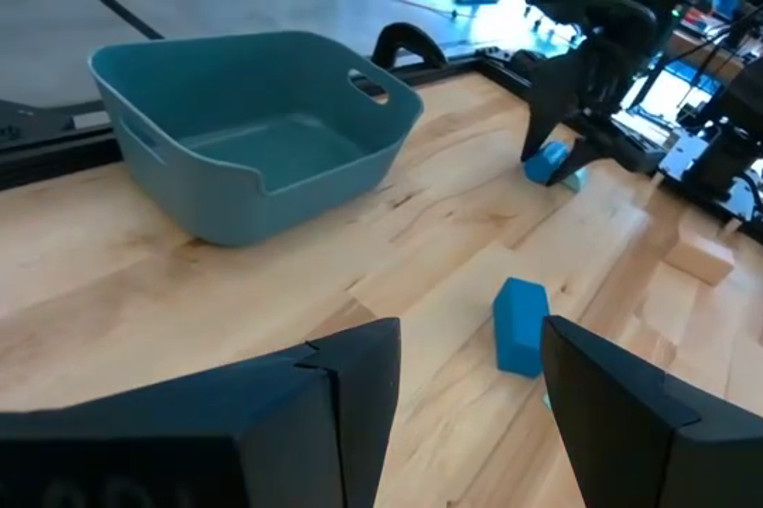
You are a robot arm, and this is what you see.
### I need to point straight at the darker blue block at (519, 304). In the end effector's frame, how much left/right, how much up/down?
right: 51 mm; down: 80 mm

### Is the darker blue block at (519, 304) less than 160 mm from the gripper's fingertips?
no

